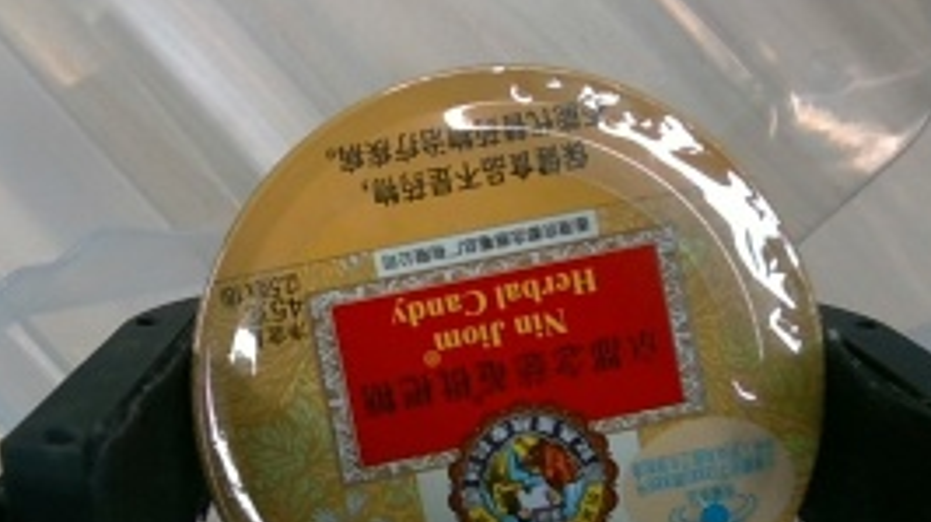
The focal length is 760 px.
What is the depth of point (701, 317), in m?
0.071
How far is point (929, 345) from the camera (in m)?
0.192
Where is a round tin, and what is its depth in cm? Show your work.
Location: (509, 359)
Endpoints: (197, 381), (820, 381)
Size in the image = 820 - 197 = 623 px
Physical size ≈ 5.9 cm
Depth = focal length · physical size / size in the image = 760 · 5.9 / 623 = 7.2 cm
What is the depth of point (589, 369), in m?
0.071
